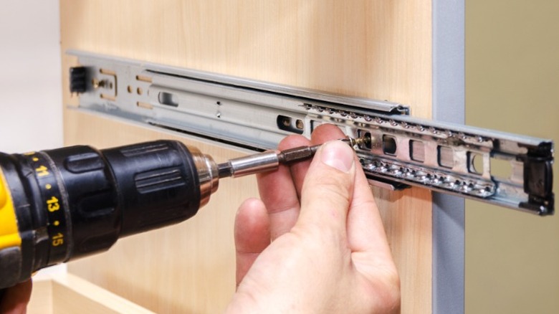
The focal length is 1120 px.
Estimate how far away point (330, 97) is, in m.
0.773
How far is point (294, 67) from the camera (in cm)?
81.9
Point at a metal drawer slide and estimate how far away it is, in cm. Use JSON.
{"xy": [312, 108], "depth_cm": 78.8}
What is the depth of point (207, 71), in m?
0.902
